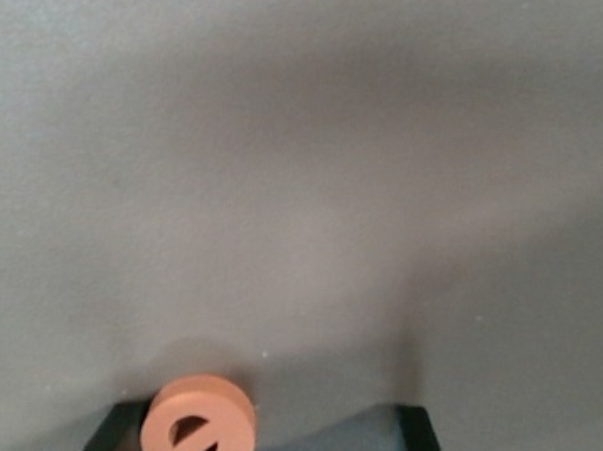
Question: Find an orange letter and give the pixel.
Answer: (x=199, y=429)

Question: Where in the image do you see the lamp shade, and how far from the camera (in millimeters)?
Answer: No lamp shade in this image.

Question: depth of the point at (x=263, y=254)
(Unit: millimeters)
Answer: 143 mm.

Question: Where along the depth axis is the point at (x=29, y=278), counting from the camera? (Unit: millimeters)
Answer: 143 mm.

